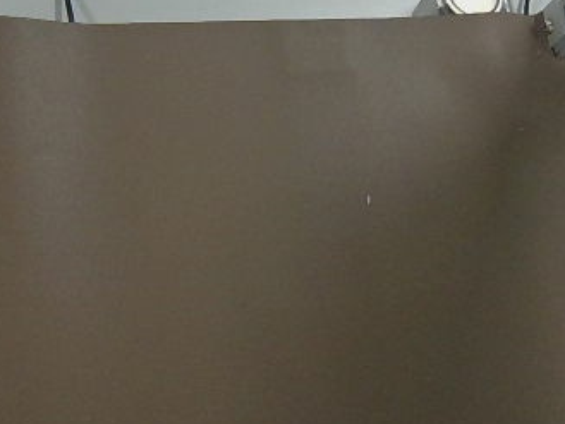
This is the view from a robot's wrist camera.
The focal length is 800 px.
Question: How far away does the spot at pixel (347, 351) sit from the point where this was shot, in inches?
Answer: Approx. 16.4 inches.

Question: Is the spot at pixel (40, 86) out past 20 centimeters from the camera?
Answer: Yes.

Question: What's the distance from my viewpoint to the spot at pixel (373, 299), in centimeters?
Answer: Approx. 42.5 centimeters.

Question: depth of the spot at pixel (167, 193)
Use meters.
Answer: Approx. 0.423 meters.

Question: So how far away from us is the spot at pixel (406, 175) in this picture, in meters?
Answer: Approx. 0.444 meters.

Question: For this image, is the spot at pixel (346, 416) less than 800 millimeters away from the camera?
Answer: Yes.

